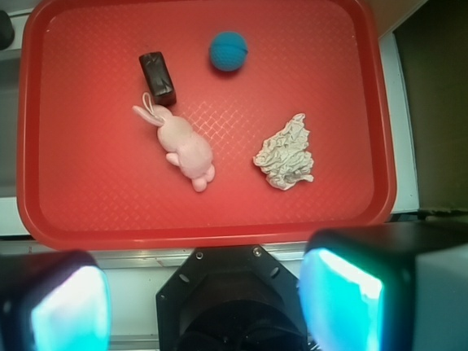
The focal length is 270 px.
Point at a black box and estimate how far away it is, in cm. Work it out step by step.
Position in the image: (158, 78)
Opposite edges: (146, 83), (169, 75)
Apparent size = √((169 − 146)² + (83 − 75)²) = 24 px
Physical size ≈ 2.4 cm
Distance from the camera = focal length × physical size / apparent size = 270 × 2.4 / 24 = 27.0 cm
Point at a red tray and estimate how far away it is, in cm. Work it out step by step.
Position in the image: (59, 210)
Opposite edges: (19, 119), (386, 105)
Apparent size = √((386 − 19)² + (119 − 105)²) = 367 px
Physical size ≈ 40.6 cm
Distance from the camera = focal length × physical size / apparent size = 270 × 40.6 / 367 = 29.9 cm
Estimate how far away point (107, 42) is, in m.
0.306
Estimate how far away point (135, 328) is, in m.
0.286
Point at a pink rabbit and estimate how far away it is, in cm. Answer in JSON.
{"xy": [181, 143], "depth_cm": 25.7}
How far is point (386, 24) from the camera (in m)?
0.283
